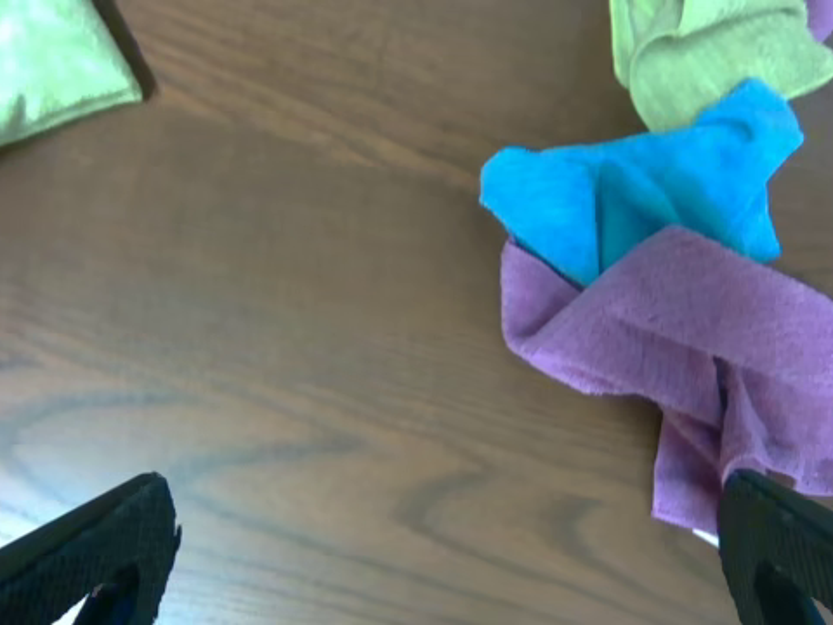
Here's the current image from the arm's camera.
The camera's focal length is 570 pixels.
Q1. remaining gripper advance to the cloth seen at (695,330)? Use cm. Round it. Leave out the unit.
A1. 23

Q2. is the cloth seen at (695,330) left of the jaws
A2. No

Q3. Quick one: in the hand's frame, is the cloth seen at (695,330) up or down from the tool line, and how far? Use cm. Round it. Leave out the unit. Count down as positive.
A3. 8

